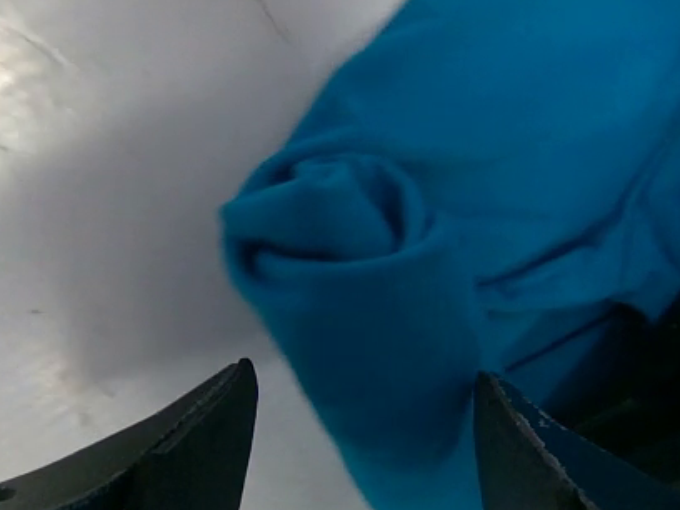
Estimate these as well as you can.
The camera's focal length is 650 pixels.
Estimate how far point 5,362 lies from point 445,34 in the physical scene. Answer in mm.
Approx. 133mm.

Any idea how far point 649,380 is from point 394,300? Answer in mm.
Approx. 85mm.

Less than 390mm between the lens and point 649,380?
Yes.

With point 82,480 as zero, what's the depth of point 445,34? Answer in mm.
Approx. 86mm.

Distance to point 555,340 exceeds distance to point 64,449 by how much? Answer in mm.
Approx. 35mm.

